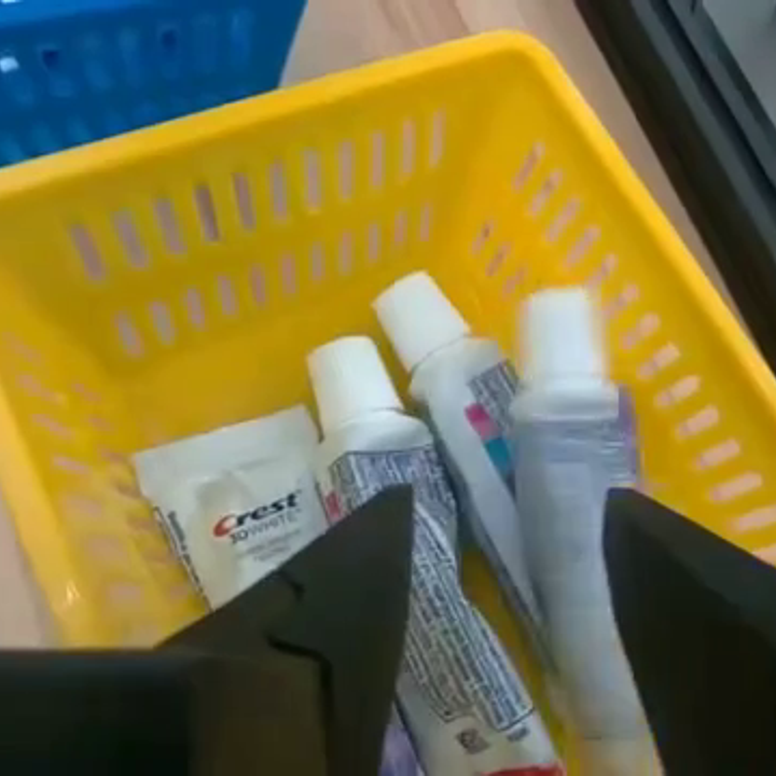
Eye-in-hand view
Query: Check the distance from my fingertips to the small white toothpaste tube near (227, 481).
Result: Distance is 6.2 cm.
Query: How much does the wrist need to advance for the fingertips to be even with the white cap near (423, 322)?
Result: I'd say 5.0 cm.
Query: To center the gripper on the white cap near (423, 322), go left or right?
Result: Left, I think.
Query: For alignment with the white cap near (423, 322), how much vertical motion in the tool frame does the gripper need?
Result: Around 1.7 cm up, I think.
